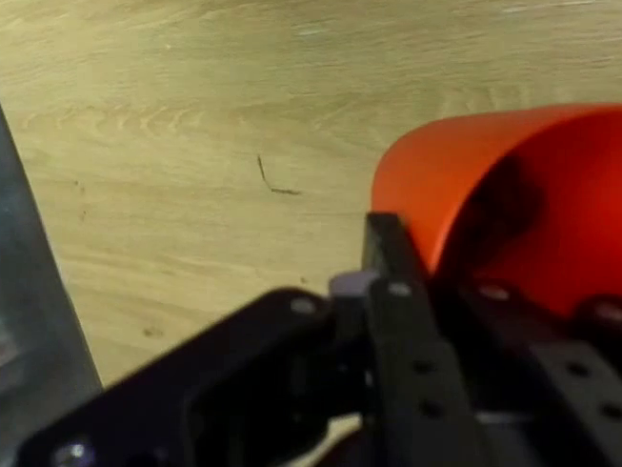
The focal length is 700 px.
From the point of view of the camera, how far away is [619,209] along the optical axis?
0.202 m

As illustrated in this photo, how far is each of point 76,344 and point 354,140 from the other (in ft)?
1.676

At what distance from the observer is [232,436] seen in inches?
4.21

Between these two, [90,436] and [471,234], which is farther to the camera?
[471,234]

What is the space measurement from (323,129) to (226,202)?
0.112 metres

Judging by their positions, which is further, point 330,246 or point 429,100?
point 330,246

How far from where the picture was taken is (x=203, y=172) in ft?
1.683

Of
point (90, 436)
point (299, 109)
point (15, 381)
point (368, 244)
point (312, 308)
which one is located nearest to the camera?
point (90, 436)

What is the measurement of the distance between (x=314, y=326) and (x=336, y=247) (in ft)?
1.176

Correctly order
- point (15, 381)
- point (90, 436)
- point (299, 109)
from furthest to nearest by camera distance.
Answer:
point (15, 381) > point (299, 109) > point (90, 436)

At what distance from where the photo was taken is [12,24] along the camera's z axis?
0.565m

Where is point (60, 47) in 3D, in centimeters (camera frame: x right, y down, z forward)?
(-20.1, -14.9, 54.2)

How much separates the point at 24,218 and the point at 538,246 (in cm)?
62.7

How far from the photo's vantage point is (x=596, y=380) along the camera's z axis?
0.324ft

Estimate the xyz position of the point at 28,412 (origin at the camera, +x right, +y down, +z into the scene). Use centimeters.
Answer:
(-40.4, 25.5, 98.8)

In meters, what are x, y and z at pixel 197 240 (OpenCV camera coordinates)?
(-0.091, 0.006, 0.554)

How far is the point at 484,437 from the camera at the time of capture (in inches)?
3.67

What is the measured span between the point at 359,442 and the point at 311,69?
0.351 meters

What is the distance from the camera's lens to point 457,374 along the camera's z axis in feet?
0.325

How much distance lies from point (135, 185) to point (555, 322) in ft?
1.579

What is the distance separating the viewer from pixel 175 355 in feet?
0.350

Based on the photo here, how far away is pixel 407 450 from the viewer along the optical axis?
0.081 metres

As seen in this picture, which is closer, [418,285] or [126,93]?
[418,285]
